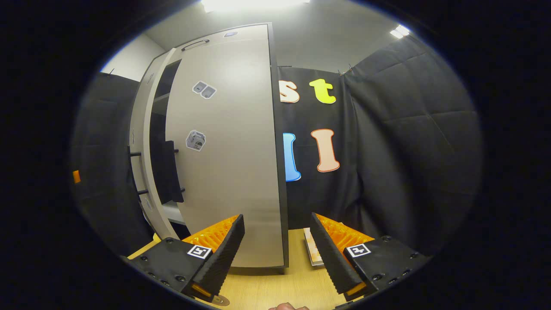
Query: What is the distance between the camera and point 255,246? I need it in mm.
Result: 298 millimeters
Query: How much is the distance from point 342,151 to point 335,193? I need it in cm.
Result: 34 centimeters
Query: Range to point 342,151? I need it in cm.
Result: 89 centimeters
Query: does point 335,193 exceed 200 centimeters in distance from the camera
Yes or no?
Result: No
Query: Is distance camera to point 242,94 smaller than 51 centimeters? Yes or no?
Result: Yes
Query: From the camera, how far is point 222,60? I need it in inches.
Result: 9 inches
